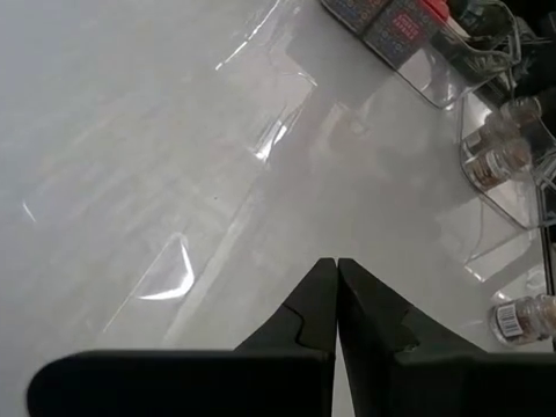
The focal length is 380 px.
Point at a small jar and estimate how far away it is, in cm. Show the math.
Pixel: (532, 319)
Edge pixels: (525, 298), (535, 341)
Size in the image = √((535 − 525)² + (341 − 298)²) = 44 px
Actual size ≈ 3.9 cm
Depth = focal length × actual size ÷ size in the image = 380 × 3.9 ÷ 44 = 33.7 cm
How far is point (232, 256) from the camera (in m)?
0.247
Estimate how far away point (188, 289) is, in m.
0.222
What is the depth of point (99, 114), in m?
0.237
